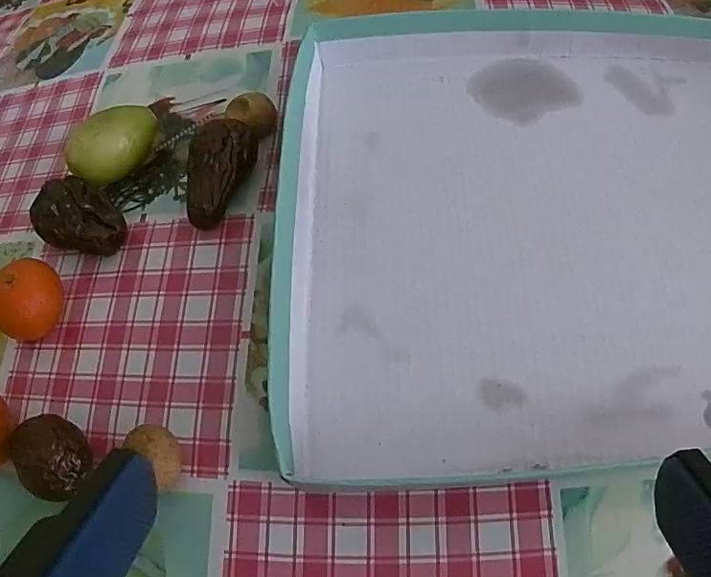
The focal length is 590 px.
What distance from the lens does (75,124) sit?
1.086ft

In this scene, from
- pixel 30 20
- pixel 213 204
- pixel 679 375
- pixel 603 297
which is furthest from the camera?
pixel 30 20

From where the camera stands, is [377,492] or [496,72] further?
[496,72]

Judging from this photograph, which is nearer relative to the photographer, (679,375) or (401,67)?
(679,375)

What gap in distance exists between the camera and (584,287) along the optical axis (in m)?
0.235

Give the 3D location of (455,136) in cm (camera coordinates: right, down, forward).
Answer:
(4.9, -7.5, 27.9)

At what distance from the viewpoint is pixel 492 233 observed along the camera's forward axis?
0.252 meters

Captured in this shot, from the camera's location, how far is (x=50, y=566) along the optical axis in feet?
0.224

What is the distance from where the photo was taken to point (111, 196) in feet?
0.972

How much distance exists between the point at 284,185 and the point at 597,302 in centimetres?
14.1

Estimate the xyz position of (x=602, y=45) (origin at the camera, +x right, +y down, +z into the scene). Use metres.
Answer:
(0.136, -0.137, 0.289)

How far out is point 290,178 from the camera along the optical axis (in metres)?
0.250

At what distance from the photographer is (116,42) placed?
36.1cm

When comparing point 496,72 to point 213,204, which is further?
point 496,72

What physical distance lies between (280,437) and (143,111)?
7.60 inches

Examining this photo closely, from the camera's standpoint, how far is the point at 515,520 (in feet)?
0.647

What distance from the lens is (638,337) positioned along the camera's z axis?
22.2 cm

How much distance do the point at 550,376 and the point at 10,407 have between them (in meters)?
0.244

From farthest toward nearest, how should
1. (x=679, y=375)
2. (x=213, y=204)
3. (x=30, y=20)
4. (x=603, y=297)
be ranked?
(x=30, y=20) → (x=213, y=204) → (x=603, y=297) → (x=679, y=375)

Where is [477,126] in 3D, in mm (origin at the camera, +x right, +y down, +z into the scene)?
(60, -81, 281)

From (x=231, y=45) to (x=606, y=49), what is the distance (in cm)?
22.3

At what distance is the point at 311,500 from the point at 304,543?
0.67 inches

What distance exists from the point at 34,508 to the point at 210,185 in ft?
0.548
